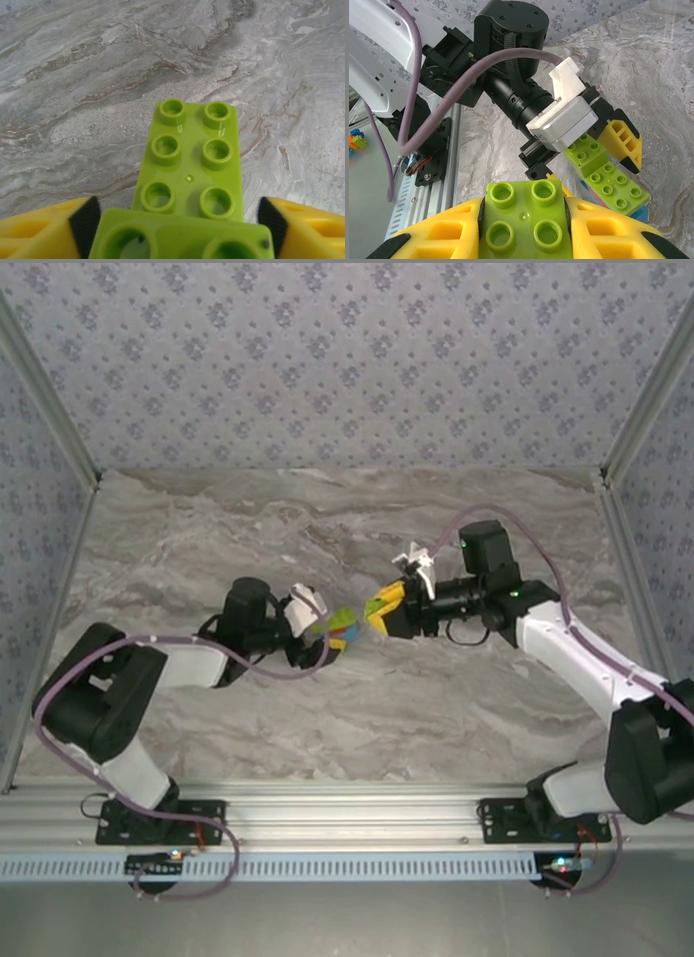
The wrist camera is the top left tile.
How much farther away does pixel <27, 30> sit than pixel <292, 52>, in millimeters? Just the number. 63
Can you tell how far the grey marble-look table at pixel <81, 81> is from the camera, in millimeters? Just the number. 260
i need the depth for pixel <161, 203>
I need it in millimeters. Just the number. 64
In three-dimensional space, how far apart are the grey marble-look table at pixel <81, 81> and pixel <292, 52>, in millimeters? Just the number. 278
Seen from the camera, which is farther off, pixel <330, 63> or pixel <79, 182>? pixel <330, 63>
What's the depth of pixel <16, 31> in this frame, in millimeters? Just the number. 344
